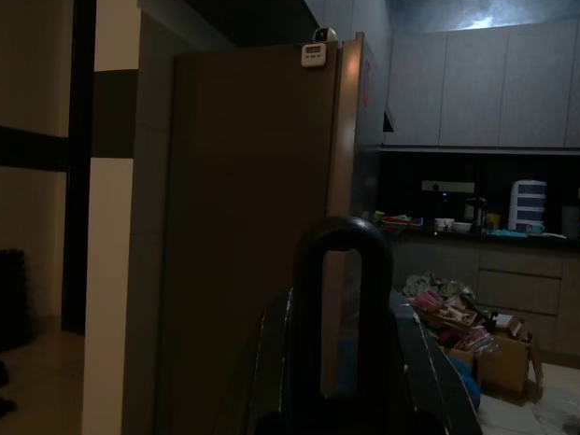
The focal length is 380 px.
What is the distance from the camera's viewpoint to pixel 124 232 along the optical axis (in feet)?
3.21

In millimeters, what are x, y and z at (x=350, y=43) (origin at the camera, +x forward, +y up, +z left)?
(906, 420, -146)

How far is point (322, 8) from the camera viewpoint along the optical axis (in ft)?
4.14

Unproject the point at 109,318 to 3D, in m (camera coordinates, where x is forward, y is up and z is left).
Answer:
(0.993, -0.263, 0.469)

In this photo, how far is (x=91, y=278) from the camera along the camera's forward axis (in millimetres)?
1017

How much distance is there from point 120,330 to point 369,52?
96.5 centimetres

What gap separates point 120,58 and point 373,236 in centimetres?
108.9

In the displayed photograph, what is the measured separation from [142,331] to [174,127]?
57.1cm

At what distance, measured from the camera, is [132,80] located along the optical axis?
38.10 inches

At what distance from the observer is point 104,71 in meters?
1.00

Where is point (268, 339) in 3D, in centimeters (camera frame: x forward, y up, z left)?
(8.3, -2.6, 0.5)

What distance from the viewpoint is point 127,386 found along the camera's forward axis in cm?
99.6

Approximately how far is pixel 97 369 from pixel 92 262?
0.924 feet

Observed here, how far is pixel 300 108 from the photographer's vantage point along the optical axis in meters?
0.94

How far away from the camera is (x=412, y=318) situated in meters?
0.09

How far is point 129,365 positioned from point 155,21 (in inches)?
35.94

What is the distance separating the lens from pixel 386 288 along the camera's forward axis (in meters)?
0.09

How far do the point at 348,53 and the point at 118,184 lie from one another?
0.67 meters
